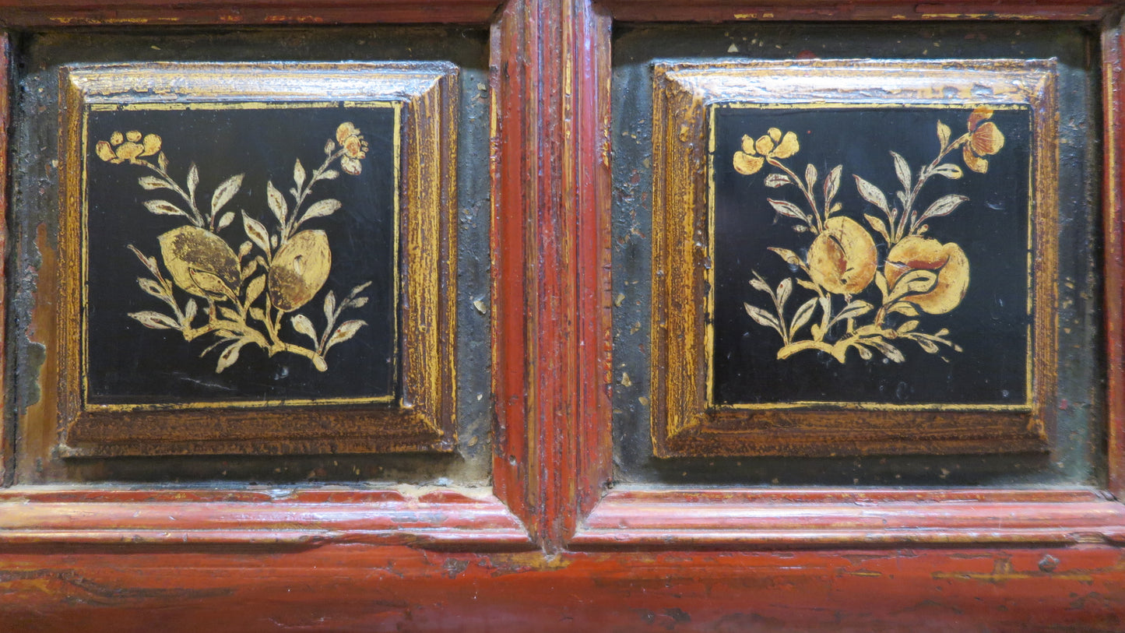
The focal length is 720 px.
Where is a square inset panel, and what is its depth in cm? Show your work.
Pixel: (855, 255)
Opposite edges: (652, 296), (1054, 215)
Apparent size = √((1054 − 652)² + (296 − 215)²) = 410 px
Physical size ≈ 14.5 cm
Distance from the camera = focal length × physical size / apparent size = 720 × 14.5 / 410 = 25.5 cm
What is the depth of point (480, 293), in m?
0.259
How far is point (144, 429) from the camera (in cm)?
25.5
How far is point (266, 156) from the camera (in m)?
0.253
